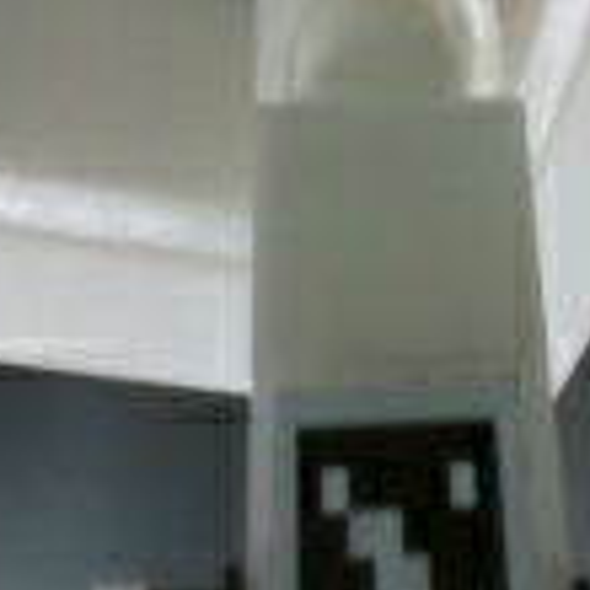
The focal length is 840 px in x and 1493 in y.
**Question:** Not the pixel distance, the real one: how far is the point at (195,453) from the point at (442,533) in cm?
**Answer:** 14.9 cm

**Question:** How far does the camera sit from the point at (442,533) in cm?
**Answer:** Approximately 7.3 cm.

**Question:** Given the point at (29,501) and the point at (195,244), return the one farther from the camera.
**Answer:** My answer is the point at (29,501).

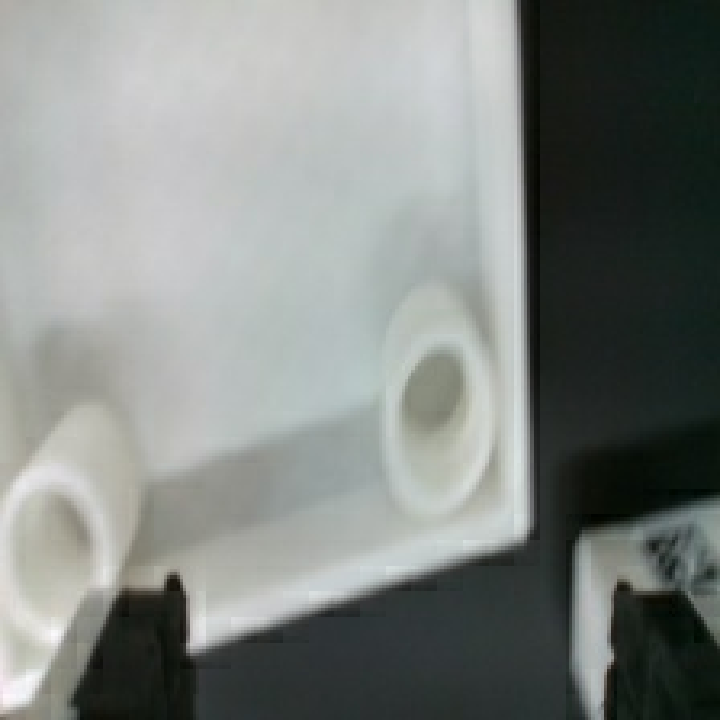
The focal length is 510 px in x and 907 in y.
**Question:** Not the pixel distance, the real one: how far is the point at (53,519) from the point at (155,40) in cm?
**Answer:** 8.7 cm

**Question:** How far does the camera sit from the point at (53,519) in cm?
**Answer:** Approximately 15.6 cm.

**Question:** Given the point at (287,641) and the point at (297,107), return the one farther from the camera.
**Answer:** My answer is the point at (287,641).

